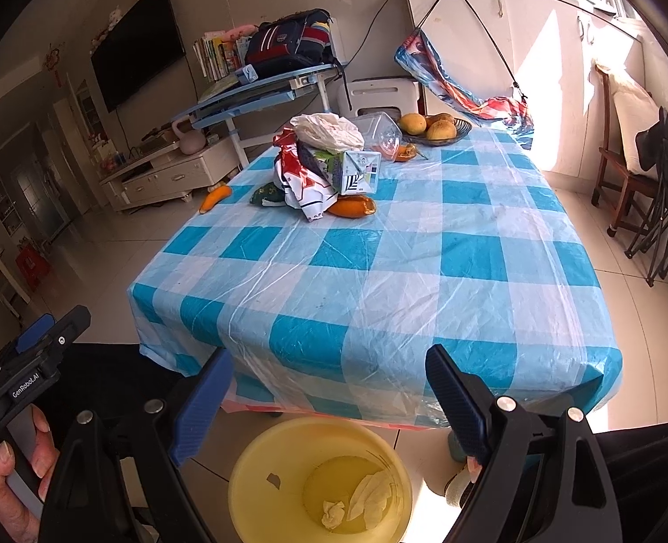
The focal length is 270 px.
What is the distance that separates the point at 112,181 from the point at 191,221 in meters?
2.42

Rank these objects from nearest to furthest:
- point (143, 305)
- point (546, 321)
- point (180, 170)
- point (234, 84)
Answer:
point (546, 321), point (143, 305), point (234, 84), point (180, 170)

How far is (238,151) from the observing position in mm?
1407

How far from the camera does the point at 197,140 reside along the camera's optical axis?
1312 mm

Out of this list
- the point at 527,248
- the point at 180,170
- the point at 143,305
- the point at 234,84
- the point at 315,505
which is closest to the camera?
the point at 527,248

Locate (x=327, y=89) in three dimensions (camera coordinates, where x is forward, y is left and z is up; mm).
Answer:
(1081, 26, 864)

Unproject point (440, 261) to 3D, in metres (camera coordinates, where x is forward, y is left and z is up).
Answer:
(0.204, -0.084, 0.008)

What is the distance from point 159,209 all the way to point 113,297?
890 mm

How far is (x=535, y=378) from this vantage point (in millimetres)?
121

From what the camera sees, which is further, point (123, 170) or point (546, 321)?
point (123, 170)

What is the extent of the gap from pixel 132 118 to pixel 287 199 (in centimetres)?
254.2

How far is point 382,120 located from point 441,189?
11.1 cm

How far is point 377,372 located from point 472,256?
0.394 feet

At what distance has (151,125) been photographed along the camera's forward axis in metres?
1.63

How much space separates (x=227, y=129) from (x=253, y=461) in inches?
67.04

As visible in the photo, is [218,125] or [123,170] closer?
[218,125]

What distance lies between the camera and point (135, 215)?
5.953ft

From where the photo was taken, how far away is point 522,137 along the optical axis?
823mm

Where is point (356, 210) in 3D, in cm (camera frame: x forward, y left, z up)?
(26.3, -2.3, 6.0)

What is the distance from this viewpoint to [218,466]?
460mm

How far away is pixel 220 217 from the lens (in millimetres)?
341

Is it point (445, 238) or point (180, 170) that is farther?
point (180, 170)

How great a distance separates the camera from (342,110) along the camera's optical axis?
106.5 cm
